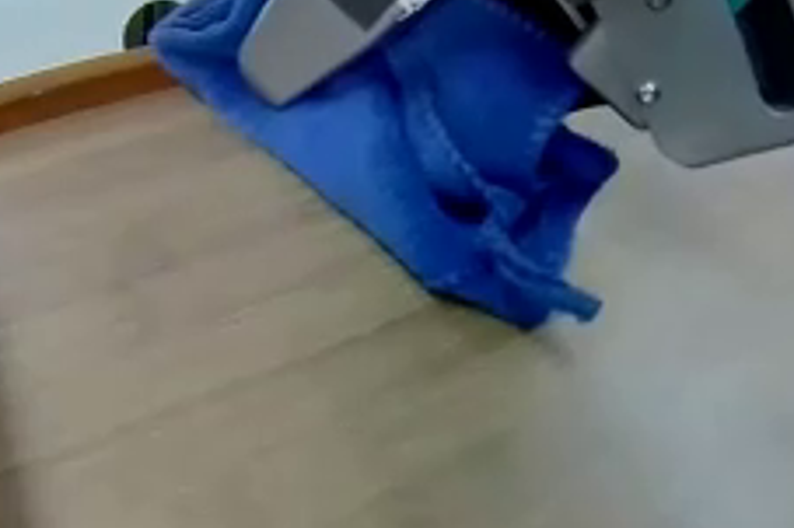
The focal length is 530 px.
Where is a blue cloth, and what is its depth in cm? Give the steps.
Position in the image: (445, 145)
Edge pixels: (343, 208), (509, 9)
Apparent span = sqrt((509 - 343)^2 + (208 - 9)^2) = 259 px
Actual span: about 7.3 cm
Distance = focal length * actual span / apparent span = 530 * 7.3 / 259 = 14.9 cm
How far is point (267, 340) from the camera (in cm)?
14.2
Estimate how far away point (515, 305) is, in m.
0.15
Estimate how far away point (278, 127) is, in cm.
17.0
